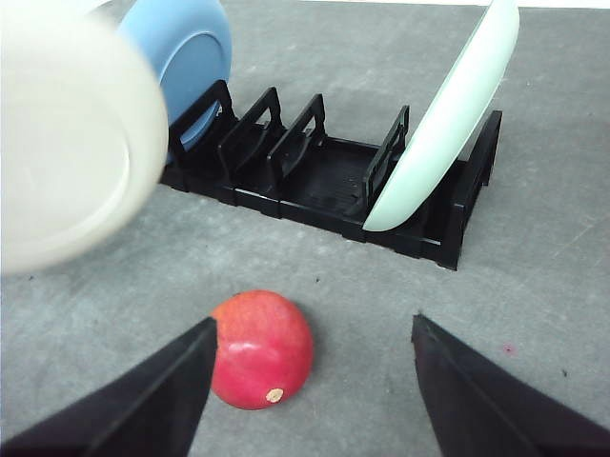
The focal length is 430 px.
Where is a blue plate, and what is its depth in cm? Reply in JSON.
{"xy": [195, 56], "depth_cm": 41.8}
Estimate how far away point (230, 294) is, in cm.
38.7
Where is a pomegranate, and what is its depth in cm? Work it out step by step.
Location: (259, 349)
Endpoints: (262, 289), (262, 408)
Apparent span = 408 - 289 = 119 px
Actual span ≈ 7.9 cm
Depth = focal length · actual span / apparent span = 430 · 7.9 / 119 = 28.5 cm
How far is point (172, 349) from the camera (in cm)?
10.3
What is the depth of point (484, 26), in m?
0.246
